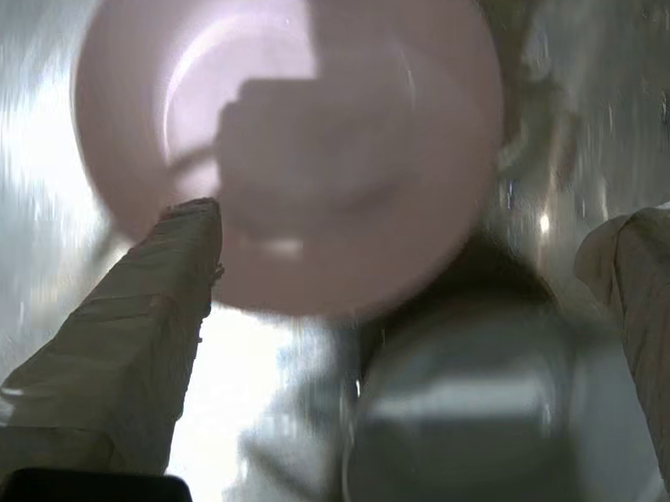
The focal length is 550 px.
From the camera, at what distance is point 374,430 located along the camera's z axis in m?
0.234

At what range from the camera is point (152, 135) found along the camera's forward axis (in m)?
0.190

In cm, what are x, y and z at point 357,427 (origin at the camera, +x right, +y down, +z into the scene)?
(1.0, 7.6, 23.4)

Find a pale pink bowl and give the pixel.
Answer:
[340,59]

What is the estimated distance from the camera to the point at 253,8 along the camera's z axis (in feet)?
0.606

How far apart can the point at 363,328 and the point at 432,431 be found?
0.184ft

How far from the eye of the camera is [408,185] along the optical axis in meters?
0.200

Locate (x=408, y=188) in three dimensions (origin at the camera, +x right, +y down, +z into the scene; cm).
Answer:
(2.7, -2.3, 20.0)

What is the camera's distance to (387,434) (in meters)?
0.234

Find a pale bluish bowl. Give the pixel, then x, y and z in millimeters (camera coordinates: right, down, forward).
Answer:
(460,407), at (55, 68, 234)

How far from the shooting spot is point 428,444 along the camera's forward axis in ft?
0.771

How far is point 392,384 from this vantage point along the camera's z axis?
0.229m

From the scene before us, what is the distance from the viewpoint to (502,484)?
0.783ft
